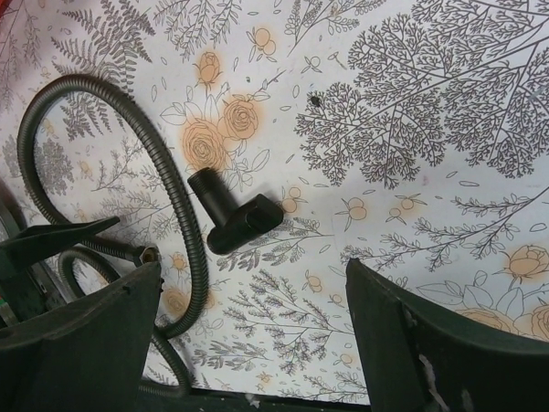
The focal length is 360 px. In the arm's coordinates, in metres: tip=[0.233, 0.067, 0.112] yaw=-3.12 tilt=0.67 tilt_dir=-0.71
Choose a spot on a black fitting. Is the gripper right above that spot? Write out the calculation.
Black fitting: pixel (241, 224)
Where the gripper would land: (336, 194)
Error right in the image ≈ -0.057 m
Error up in the image ≈ -0.024 m
Image right, in the arm's axes = (cos(yaw), sin(yaw)) = (cos(-3.12), sin(-3.12)) = (-1.000, -0.022)
Image up, in the arm's axes = (-sin(yaw), cos(yaw)) = (0.022, -1.000)
Move = error right * image right + error up * image up = -0.057 * (-1.000, -0.022) + (-0.024) * (0.022, -1.000) = (0.056, 0.025) m
Goal = tip + move = (0.233, 0.067) + (0.056, 0.025) = (0.289, 0.092) m
Distance to move = sqrt(0.056^2 + 0.025^2) = 0.061 m
Lined up (within 0.02 m)? 0.061 >= 0.02, so no
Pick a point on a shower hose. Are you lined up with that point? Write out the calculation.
Shower hose: pixel (68, 84)
Where the gripper would land: (336, 194)
Error right in the image ≈ -0.234 m
Error up in the image ≈ 0.059 m
Image right, in the arm's axes = (cos(yaw), sin(yaw)) = (cos(-3.12), sin(-3.12)) = (-1.000, -0.022)
Image up, in the arm's axes = (-sin(yaw), cos(yaw)) = (0.022, -1.000)
Move = error right * image right + error up * image up = -0.234 * (-1.000, -0.022) + 0.059 * (0.022, -1.000) = (0.235, -0.054) m
Goal = tip + move = (0.233, 0.067) + (0.235, -0.054) = (0.468, 0.013) m
Distance to move = sqrt(0.235^2 + (-0.054)^2) = 0.241 m
Lined up (within 0.02 m)? 0.241 >= 0.02, so no
